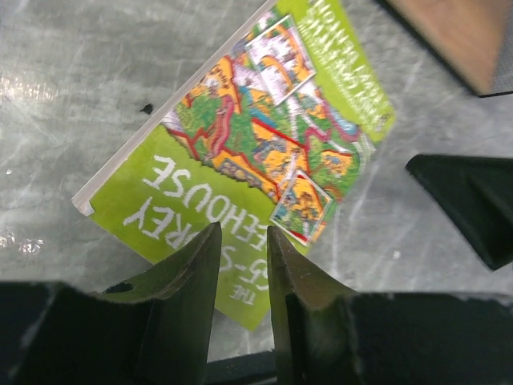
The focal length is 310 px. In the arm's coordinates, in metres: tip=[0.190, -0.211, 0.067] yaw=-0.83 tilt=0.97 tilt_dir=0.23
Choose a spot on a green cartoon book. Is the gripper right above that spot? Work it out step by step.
Green cartoon book: pixel (262, 142)
Spot straight below the gripper: (214, 223)
Error right in the picture ≈ 0.031 m
Error up in the picture ≈ 0.045 m
Picture right, in the arm's axes = (cos(yaw), sin(yaw)) = (cos(-0.83), sin(-0.83)) = (0.675, -0.738)
Picture up, in the arm's axes = (-sin(yaw), cos(yaw)) = (0.738, 0.675)
Move = error right × picture right + error up × picture up = 0.031 × (0.675, -0.738) + 0.045 × (0.738, 0.675) = (0.054, 0.007) m
Goal = tip + move = (0.190, -0.211) + (0.054, 0.007) = (0.244, -0.204) m
Distance to move = √(0.054² + 0.007²) = 0.054 m
Lined up (within 0.02 m)? 0.054 ≥ 0.02, so no
